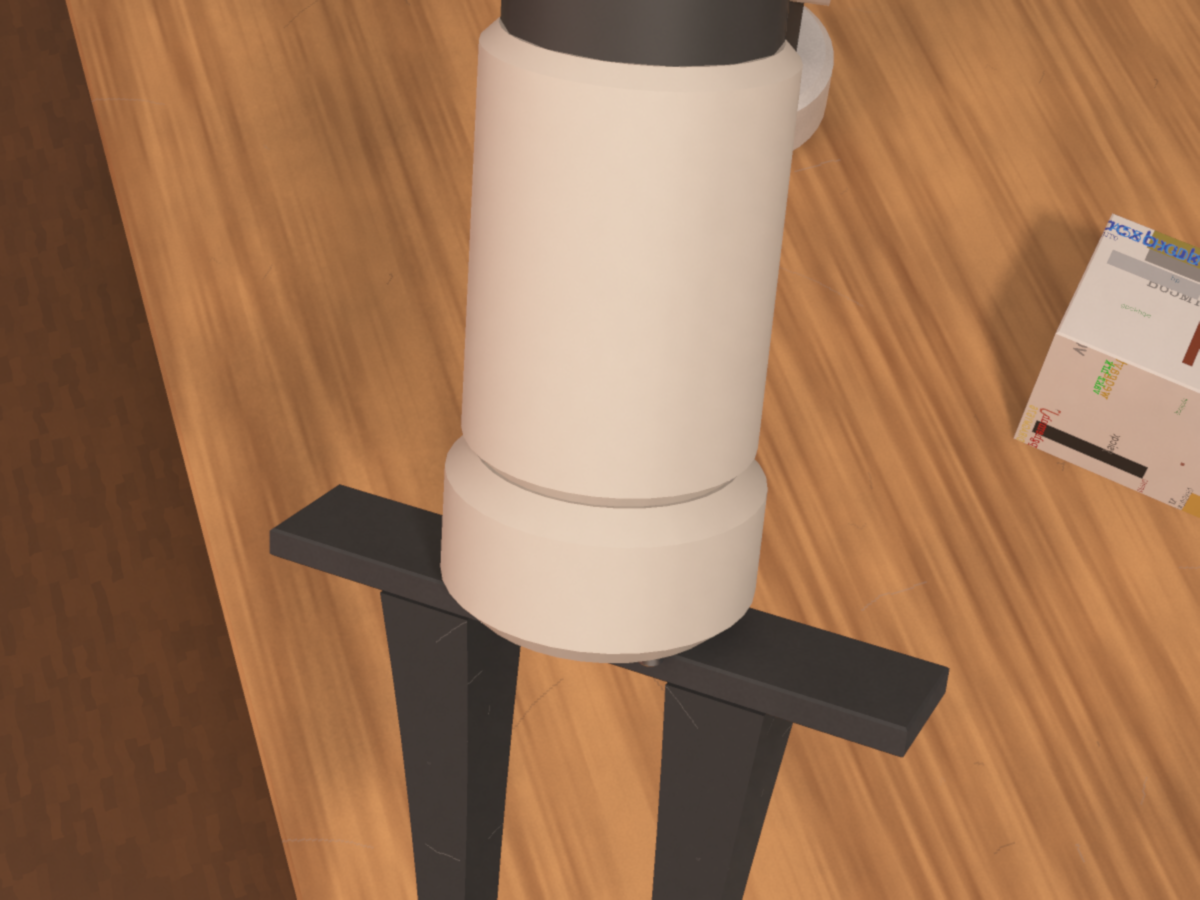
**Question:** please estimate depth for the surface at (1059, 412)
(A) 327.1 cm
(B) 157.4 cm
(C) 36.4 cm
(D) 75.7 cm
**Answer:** D

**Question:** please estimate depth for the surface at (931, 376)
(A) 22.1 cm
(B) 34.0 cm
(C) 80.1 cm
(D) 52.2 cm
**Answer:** C

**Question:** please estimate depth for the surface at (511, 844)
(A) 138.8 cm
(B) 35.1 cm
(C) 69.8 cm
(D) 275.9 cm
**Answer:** C

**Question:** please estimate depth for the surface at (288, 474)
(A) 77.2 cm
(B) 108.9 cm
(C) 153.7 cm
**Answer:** A

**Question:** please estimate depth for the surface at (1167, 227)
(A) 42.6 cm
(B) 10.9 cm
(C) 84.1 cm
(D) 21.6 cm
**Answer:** C

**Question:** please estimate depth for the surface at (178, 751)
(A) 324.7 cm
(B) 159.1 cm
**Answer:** B

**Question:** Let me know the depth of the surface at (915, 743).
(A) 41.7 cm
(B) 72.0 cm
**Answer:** B

